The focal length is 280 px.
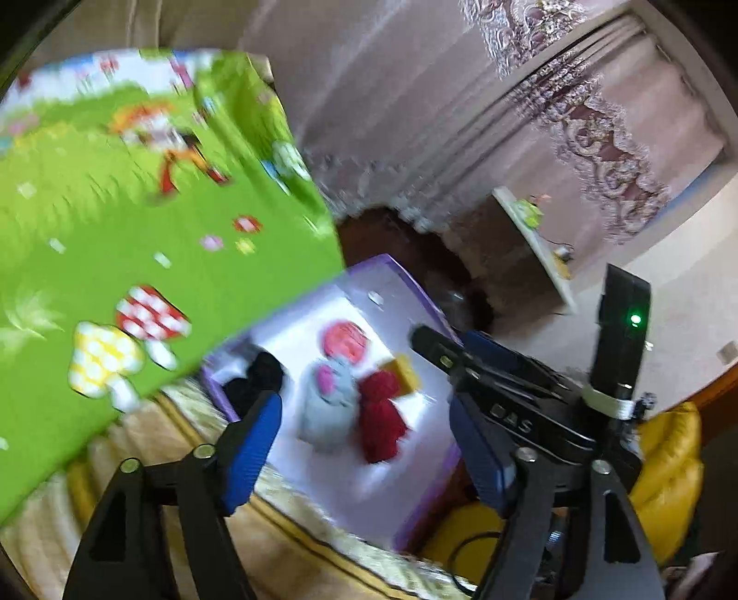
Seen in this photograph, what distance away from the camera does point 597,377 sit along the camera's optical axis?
0.333 ft

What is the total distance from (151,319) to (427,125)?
1043mm

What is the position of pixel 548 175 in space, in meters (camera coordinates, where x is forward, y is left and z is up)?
(1.188, -1.028, 0.796)

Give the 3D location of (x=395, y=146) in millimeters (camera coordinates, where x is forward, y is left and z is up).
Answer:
(897, -118, 625)

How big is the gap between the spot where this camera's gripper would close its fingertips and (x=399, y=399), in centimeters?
32.3

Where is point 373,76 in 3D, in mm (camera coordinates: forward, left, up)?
(538, -25, 623)

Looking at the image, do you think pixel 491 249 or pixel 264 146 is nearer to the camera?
pixel 264 146

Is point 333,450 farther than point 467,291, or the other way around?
point 467,291

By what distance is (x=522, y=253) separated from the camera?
126.9cm

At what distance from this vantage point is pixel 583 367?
3.881 ft

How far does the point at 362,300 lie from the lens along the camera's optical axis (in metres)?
0.460

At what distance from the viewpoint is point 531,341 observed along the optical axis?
134.7 centimetres

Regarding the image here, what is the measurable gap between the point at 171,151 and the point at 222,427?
0.334m

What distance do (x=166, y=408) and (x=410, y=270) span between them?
153.5cm

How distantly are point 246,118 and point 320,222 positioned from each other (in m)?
0.206

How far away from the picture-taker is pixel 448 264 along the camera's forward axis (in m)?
1.826

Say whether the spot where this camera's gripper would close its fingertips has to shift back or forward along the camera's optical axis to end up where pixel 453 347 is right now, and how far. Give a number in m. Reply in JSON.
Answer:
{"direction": "forward", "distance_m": 0.032}

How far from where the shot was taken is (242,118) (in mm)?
315

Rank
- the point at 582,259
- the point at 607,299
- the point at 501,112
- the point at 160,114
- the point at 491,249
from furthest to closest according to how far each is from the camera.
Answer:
the point at 491,249
the point at 582,259
the point at 501,112
the point at 160,114
the point at 607,299

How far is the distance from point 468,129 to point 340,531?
1639 millimetres

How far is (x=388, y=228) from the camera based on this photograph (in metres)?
1.664

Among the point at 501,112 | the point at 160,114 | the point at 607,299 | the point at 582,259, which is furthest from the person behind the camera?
the point at 582,259

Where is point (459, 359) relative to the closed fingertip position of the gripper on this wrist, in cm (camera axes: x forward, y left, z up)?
(2.2, -5.4, 1.2)

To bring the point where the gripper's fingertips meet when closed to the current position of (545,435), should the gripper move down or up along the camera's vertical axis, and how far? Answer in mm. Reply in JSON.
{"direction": "down", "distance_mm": 18}

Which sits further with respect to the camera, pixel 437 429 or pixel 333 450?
pixel 437 429

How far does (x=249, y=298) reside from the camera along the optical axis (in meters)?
0.246

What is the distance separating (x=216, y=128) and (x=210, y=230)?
0.211 meters
